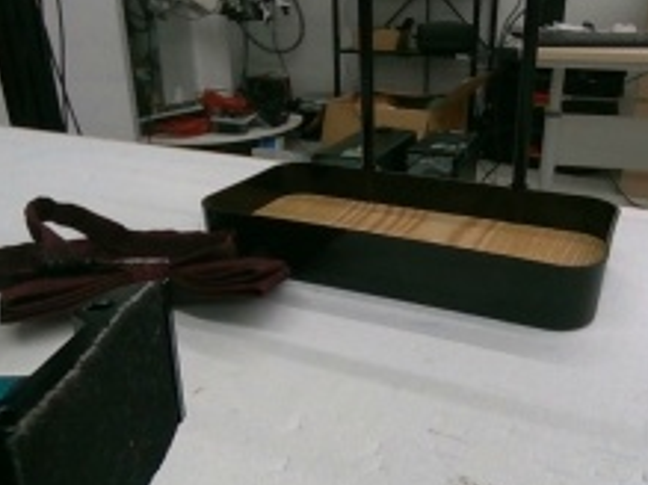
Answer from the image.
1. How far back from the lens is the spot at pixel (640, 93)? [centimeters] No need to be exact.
Estimated at 222cm.
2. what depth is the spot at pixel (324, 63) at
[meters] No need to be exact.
Somewhere near 3.38m.
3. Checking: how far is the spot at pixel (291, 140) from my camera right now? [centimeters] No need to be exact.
About 318cm from the camera.
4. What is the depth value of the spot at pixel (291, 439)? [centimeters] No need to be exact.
Roughly 20cm from the viewpoint.
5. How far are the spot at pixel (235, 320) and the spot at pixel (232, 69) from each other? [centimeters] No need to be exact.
319cm
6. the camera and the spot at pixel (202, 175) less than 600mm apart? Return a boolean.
true
